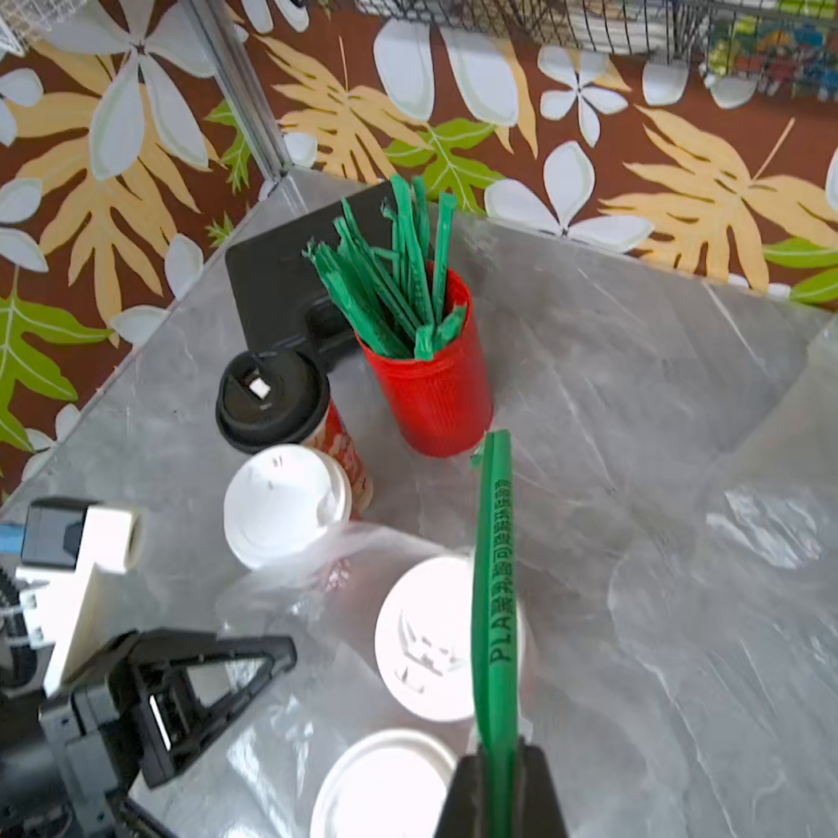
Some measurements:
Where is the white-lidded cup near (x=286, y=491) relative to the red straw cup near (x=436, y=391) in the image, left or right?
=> Left.
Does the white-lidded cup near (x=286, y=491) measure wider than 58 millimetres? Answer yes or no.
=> Yes.
